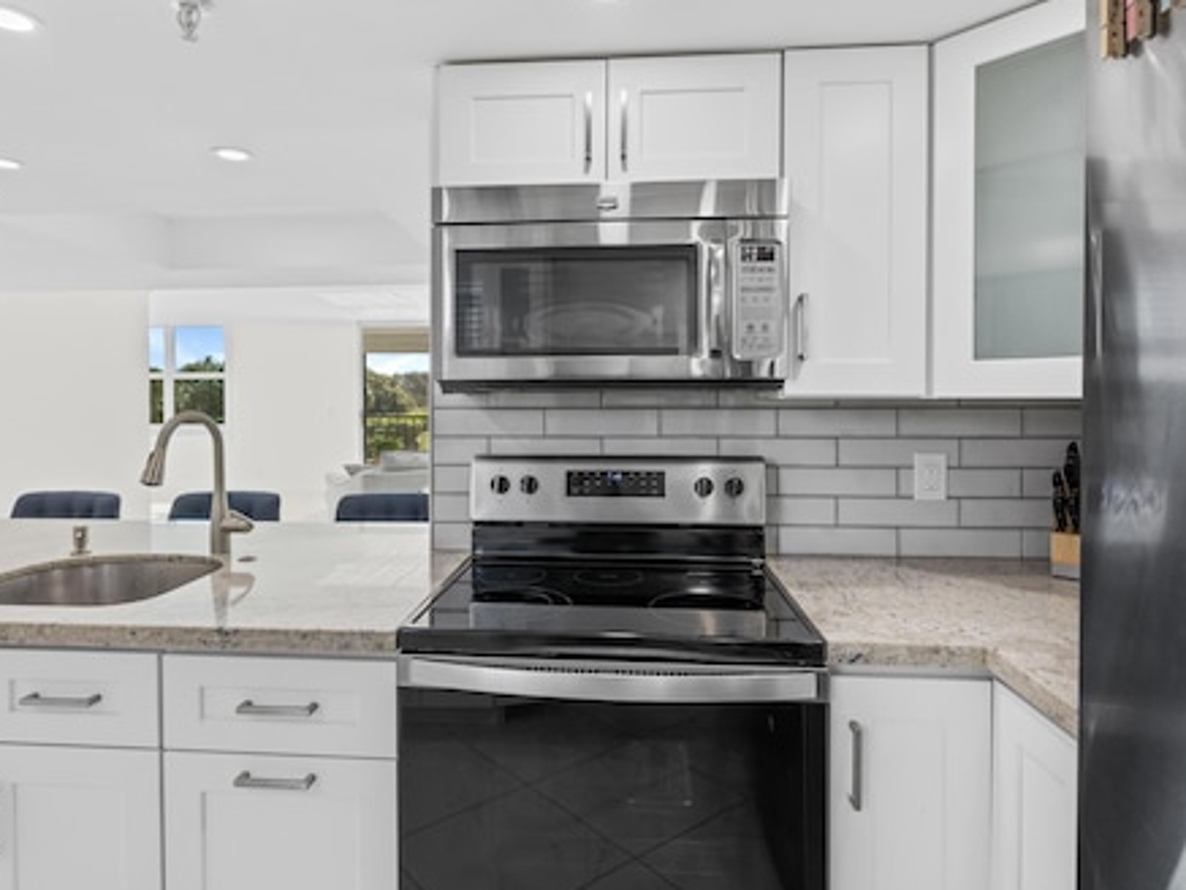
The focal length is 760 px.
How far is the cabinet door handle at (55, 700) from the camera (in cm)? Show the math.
Edges: (17, 699), (101, 701)
True span ≈ 14.7 cm
Span in pixels = √((101 − 17)² + (701 − 699)²) = 84 px
Depth = focal length × true span / span in pixels = 760 × 14.7 / 84 = 133.0 cm
